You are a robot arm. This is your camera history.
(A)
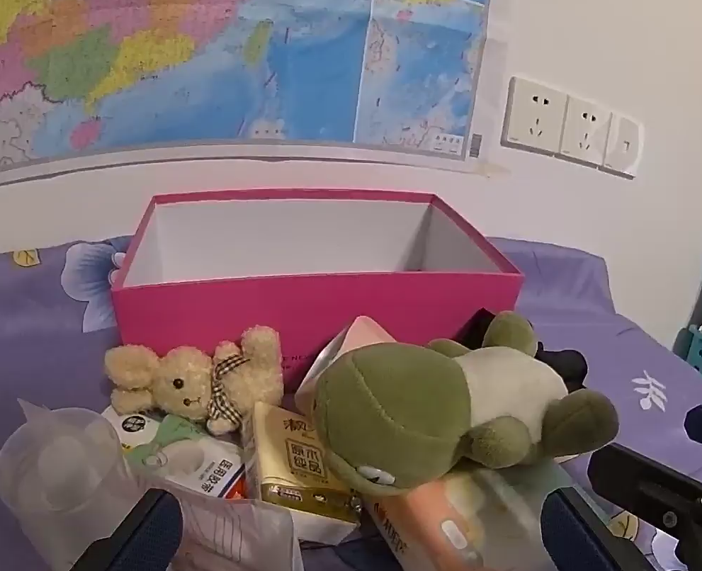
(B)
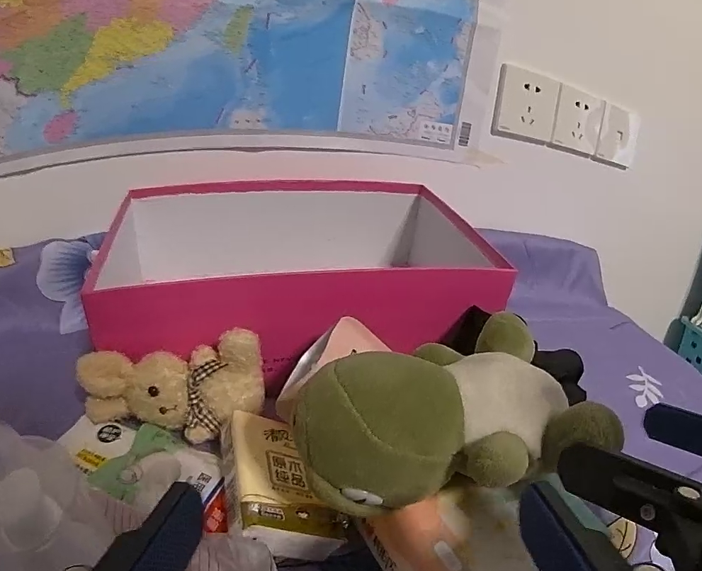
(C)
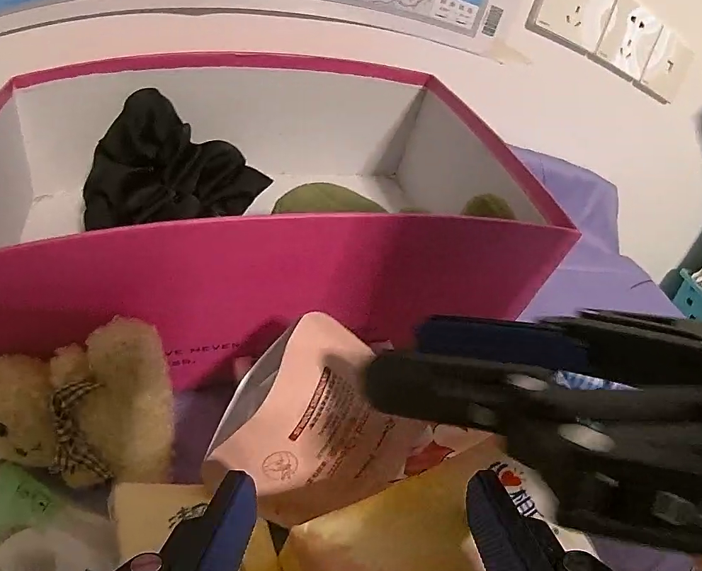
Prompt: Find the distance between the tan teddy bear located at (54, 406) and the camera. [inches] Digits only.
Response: 4.7

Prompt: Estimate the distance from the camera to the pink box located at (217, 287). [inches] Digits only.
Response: 5.6

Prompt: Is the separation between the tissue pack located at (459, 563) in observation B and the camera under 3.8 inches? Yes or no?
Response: no

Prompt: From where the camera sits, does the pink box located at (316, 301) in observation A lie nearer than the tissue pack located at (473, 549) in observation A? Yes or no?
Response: no

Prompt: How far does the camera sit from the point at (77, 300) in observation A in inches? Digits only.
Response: 15.0

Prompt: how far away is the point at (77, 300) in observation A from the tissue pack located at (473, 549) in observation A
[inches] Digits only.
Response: 16.3

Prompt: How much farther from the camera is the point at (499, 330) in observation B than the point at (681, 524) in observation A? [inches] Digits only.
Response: 4.4

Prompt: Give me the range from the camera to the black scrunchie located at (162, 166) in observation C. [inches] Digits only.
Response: 9.1

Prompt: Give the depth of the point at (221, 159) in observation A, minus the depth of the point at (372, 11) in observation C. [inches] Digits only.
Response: 5.4

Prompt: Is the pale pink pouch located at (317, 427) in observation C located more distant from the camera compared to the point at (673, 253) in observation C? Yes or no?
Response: no

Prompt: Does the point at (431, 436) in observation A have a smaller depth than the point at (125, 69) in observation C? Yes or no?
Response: yes

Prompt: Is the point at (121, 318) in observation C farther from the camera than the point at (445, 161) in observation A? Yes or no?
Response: no

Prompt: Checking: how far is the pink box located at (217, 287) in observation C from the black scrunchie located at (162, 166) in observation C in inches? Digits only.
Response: 5.1

